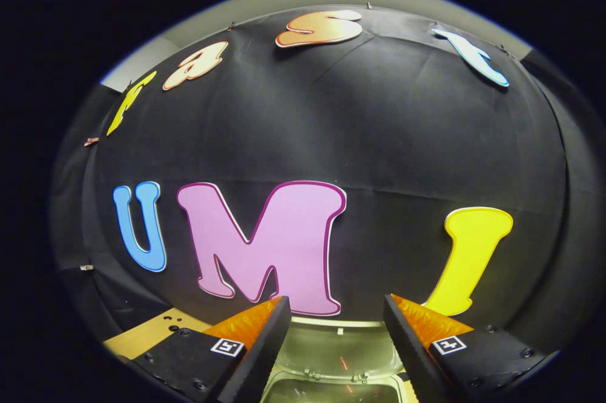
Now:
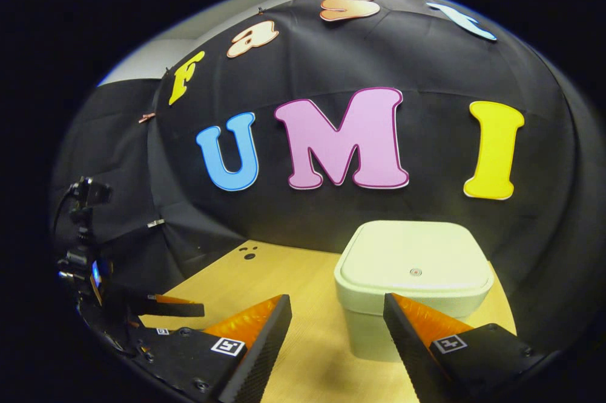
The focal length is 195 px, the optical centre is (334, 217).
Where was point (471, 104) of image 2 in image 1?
[450, 214]
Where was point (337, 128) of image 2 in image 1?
[248, 239]
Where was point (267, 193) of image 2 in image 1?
[178, 284]
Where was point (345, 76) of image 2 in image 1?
[271, 151]
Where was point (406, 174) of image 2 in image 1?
[337, 305]
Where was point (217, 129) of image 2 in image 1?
[128, 192]
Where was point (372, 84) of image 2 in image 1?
[305, 173]
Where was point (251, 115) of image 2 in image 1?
[157, 187]
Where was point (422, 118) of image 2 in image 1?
[372, 238]
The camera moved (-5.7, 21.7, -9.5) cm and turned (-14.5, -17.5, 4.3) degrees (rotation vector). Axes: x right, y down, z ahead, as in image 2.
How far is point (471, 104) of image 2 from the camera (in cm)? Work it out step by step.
Match in image 1: (450, 214)
Lens distortion: too large to triangulate
Depth ~ 28.7 cm
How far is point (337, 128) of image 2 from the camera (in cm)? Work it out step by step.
Match in image 1: (248, 239)
Lens distortion: too large to triangulate
Depth ~ 44.3 cm
